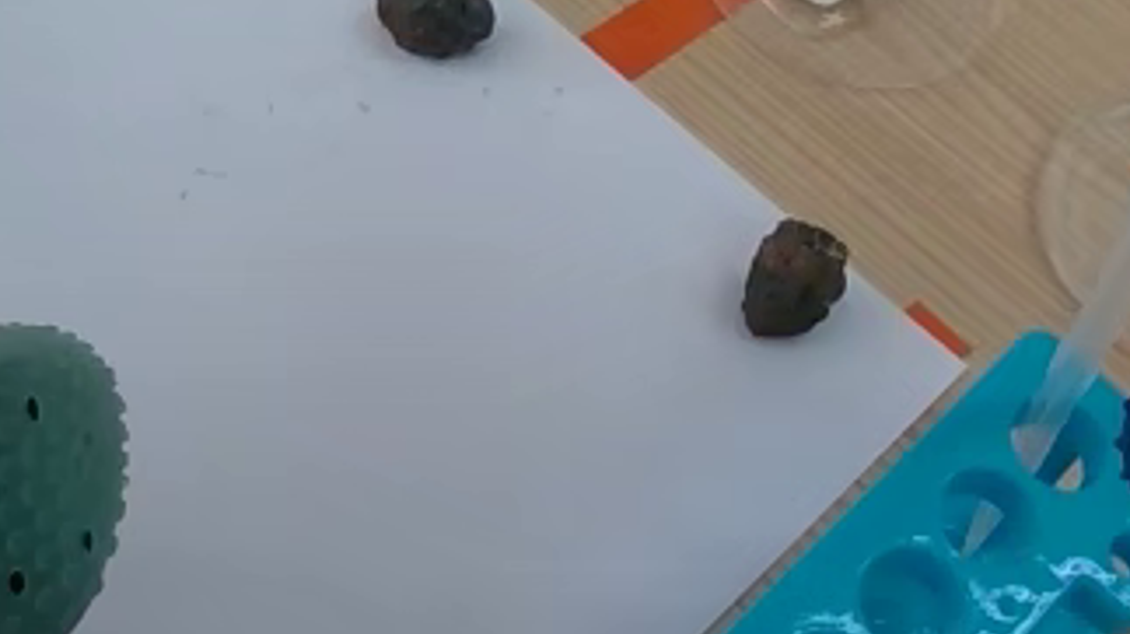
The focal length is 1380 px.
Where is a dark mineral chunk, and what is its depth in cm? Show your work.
Position in the image: (792, 288)
Opposite edges: (794, 222), (794, 334)
Size in pixels = 334 − 222 = 112 px
True size ≈ 2.7 cm
Distance from the camera = focal length × true size / size in pixels = 1380 × 2.7 / 112 = 33.3 cm
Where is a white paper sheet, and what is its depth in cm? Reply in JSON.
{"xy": [29, 61], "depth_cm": 32.9}
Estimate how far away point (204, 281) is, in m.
0.310
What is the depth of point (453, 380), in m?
0.311
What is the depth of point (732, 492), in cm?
31.1
